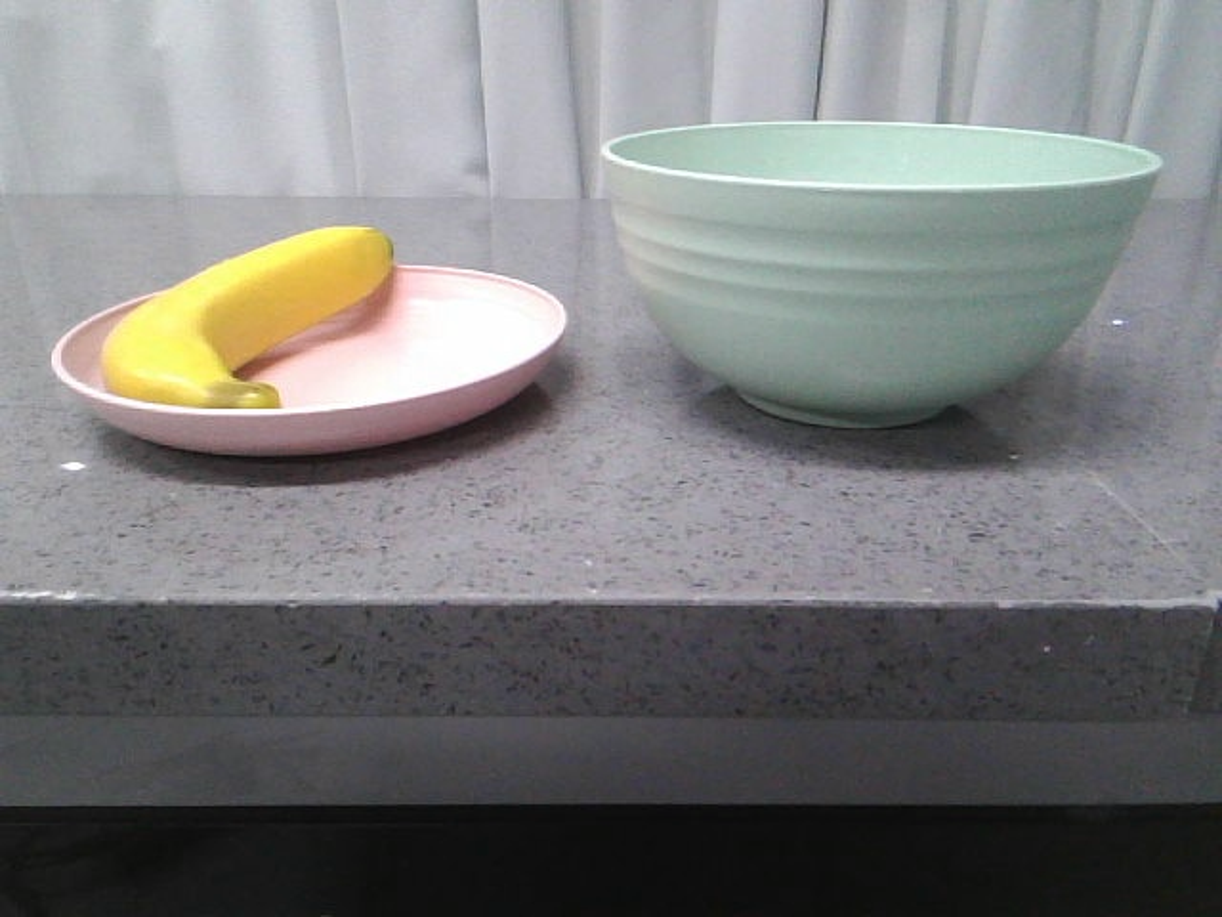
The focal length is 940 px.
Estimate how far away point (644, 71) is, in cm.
79.7
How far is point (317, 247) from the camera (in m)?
0.423
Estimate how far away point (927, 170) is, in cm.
43.6
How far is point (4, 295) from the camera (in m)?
0.872
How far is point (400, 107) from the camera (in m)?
0.804
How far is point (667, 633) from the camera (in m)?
0.254
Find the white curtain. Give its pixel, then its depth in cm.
(98, 96), 80.5 cm
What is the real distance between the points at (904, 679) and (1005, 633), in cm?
3.0
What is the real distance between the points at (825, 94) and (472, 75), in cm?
30.2
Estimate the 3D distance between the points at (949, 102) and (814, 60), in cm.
14.1
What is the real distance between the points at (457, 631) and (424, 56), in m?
0.671
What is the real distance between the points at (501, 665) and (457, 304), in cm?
24.9
